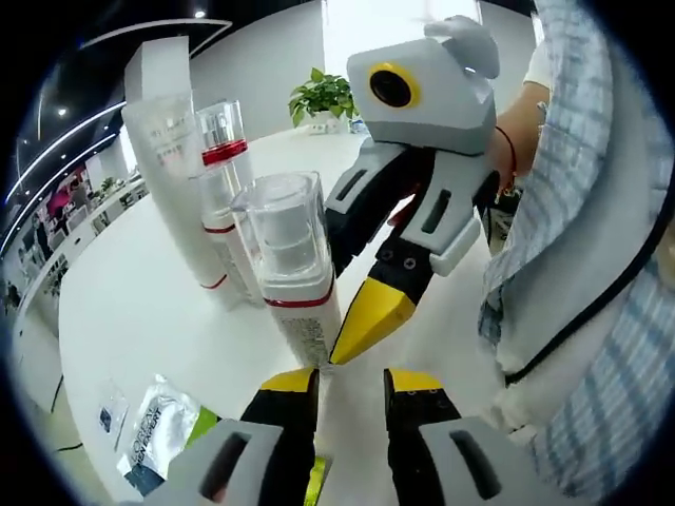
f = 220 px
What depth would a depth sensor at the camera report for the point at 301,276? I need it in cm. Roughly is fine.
8

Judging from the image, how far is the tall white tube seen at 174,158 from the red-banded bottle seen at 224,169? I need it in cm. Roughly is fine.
4

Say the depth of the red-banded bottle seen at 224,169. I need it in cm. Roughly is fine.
12

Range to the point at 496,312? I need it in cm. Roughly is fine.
15

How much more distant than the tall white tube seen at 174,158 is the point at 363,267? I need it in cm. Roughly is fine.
12

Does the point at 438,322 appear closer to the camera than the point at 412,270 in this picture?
No.

